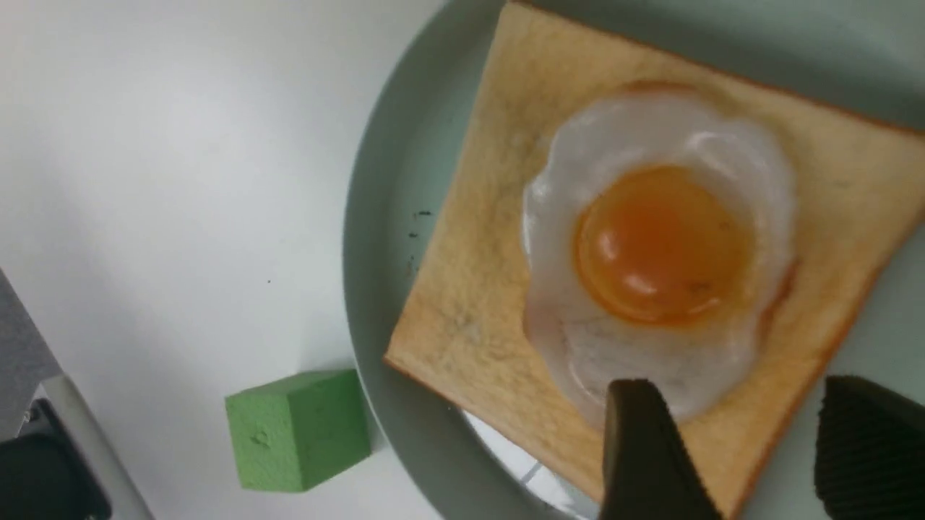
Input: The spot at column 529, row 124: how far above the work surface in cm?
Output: 2.1 cm
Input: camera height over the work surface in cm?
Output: 18.2 cm
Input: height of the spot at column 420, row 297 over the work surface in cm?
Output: 2.0 cm
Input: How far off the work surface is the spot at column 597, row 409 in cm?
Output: 2.1 cm
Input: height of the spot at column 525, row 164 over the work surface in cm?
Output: 2.0 cm
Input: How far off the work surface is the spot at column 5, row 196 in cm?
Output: 0.0 cm
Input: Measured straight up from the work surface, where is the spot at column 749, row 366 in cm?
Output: 1.9 cm
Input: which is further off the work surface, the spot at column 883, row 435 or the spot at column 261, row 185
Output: the spot at column 883, row 435
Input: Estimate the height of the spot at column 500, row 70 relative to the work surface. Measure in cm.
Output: 2.1 cm
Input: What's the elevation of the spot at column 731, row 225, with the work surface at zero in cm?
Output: 2.4 cm
